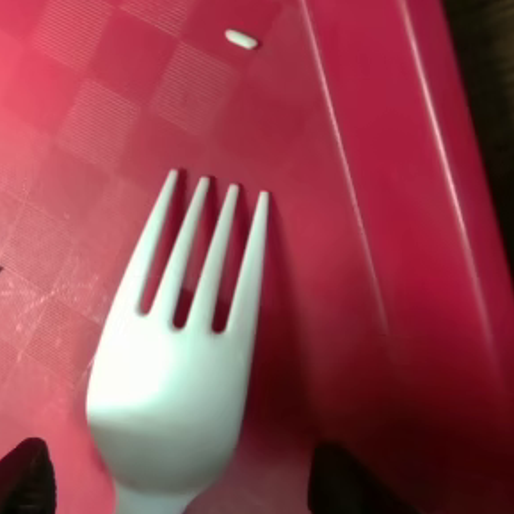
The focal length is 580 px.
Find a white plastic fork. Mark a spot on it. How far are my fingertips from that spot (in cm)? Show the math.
Where the fingertips would meet: at (180, 466), depth ≈ 9.5 cm
White plastic fork: at (178, 345), depth ≈ 9.2 cm
Forward = object depth − fingertip depth = 9.2 − 9.5 = -0.3 cm
Right of the fingertips ≈ 0.0 cm
Down from the fingertips ≈ -2.0 cm
Total distance = √(forward² + right² + down²) = √((-0.3)² + 0.0² + (-2.0)²) = 2.0 cm
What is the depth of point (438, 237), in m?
0.083
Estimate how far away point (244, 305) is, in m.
0.093
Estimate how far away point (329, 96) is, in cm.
9.2
